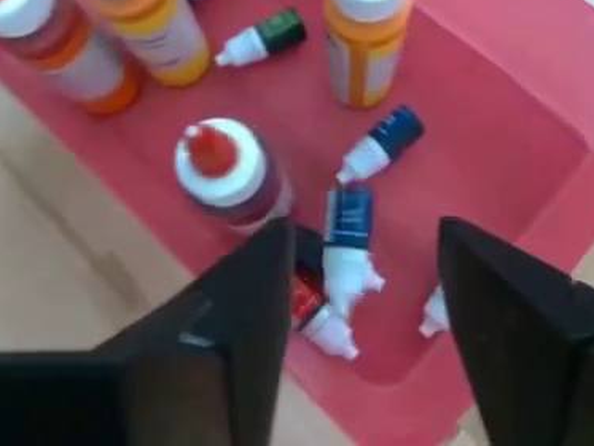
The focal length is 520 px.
Which is nearer the fingertip pads, the red tray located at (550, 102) or the white cap located at (327, 332)?
[a] the red tray [b] the white cap
b
